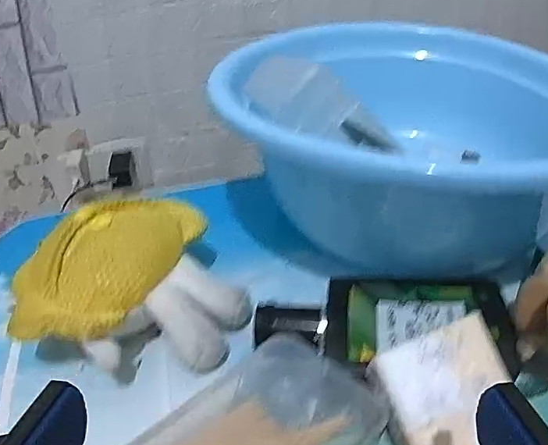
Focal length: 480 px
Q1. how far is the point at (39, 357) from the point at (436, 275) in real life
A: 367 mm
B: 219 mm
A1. B

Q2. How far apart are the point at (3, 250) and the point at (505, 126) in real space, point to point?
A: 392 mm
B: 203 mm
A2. A

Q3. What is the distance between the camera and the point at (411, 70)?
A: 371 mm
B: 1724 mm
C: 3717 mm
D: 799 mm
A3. A

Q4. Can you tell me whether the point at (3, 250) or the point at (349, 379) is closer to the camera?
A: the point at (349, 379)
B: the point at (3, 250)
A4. A

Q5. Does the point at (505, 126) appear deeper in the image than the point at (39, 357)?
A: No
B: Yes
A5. B

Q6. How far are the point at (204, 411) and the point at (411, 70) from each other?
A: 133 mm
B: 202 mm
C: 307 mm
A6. C

